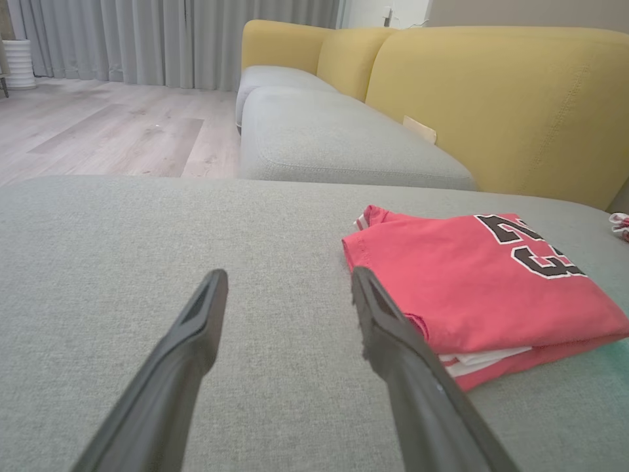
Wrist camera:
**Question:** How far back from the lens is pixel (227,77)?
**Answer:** about 3.4 m

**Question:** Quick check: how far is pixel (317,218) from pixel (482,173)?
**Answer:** about 0.7 m

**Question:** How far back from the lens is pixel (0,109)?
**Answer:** about 1.9 m

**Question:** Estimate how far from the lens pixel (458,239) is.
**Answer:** about 0.3 m

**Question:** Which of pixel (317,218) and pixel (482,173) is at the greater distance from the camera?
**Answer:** pixel (482,173)

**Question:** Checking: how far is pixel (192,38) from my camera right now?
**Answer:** about 3.2 m

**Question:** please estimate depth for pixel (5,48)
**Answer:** about 2.2 m

